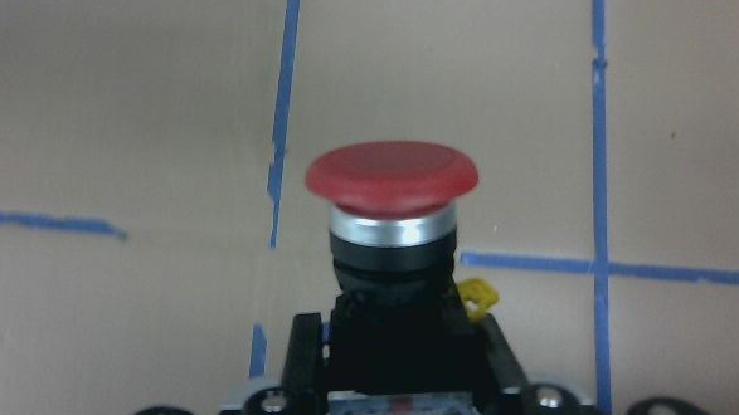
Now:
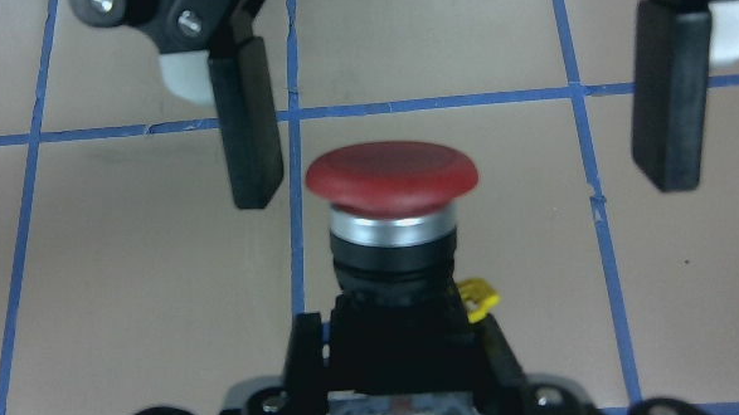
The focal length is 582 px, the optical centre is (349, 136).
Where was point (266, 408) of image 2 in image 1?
on the gripper
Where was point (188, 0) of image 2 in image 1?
moved
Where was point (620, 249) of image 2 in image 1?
[612, 114]
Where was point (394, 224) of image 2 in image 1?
moved
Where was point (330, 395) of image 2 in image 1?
moved
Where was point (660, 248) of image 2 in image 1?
[651, 118]
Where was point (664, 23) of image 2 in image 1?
moved
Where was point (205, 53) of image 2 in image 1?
moved
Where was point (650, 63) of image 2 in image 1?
moved
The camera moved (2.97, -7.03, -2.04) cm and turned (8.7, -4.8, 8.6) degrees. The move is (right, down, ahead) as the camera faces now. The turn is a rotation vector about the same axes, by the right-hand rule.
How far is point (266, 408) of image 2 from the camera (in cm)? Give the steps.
Match in image 1: it moves with the camera, so can't triangulate
Depth ~ 11.0 cm
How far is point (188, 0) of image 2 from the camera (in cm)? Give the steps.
Match in image 1: it moved, so can't triangulate
Depth ~ 12.1 cm
